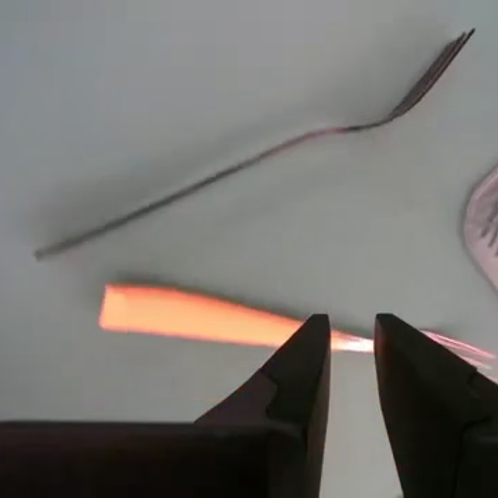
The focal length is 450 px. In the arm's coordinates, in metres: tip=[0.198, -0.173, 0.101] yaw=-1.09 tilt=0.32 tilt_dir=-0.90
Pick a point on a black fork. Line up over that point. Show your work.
Black fork: at (425, 85)
Where the gripper would land: (259, 232)
Gap right in the picture ≈ 0.081 m
Gap up in the picture ≈ 0.066 m
Picture right, in the arm's axes = (cos(yaw), sin(yaw)) = (cos(-1.09), sin(-1.09)) = (0.462, -0.887)
Picture up, in the arm's axes = (-sin(yaw), cos(yaw)) = (0.887, 0.462)
Move = gap right · picture right + gap up · picture up = 0.081 · (0.462, -0.887) + 0.066 · (0.887, 0.462) = (0.096, -0.041) m
Target = tip + move = (0.198, -0.173) + (0.096, -0.041) = (0.294, -0.214) m
Length of the move = √(0.096² + (-0.041)²) = 0.104 m
Already lined up (within 0.02 m)? 0.104 ≥ 0.02, so no
